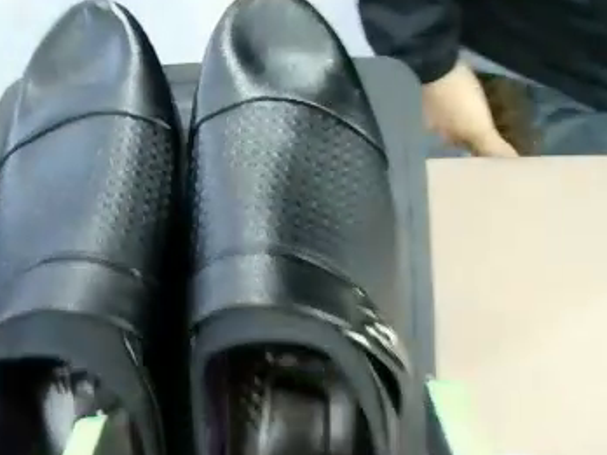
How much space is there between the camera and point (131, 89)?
0.244 m

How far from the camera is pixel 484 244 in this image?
0.394 m

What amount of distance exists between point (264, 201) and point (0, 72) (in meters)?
1.479

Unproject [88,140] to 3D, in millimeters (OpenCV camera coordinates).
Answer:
(-83, -34, 233)

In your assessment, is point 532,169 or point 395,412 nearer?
point 395,412

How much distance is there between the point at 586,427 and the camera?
0.355 m

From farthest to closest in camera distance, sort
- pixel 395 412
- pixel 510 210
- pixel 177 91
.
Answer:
1. pixel 510 210
2. pixel 177 91
3. pixel 395 412

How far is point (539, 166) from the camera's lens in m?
0.415

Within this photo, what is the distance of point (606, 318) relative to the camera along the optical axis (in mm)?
380

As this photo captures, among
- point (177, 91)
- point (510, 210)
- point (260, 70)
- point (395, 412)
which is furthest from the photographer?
point (510, 210)

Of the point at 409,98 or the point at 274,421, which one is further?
the point at 409,98

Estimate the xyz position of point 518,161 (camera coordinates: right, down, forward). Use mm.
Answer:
(148, -45, 417)

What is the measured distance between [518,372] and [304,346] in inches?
8.82

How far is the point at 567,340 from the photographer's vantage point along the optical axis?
0.375 meters

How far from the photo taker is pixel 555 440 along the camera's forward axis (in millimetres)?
352

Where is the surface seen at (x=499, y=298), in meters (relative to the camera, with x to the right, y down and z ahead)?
(0.123, 0.044, 0.382)

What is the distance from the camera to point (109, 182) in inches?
8.83

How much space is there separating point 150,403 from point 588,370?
292 millimetres

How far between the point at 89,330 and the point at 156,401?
0.032 meters

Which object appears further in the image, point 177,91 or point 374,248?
point 177,91

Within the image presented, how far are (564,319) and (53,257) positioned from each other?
1.015ft

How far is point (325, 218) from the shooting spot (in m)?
0.210

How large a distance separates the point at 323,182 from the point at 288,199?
0.015 m
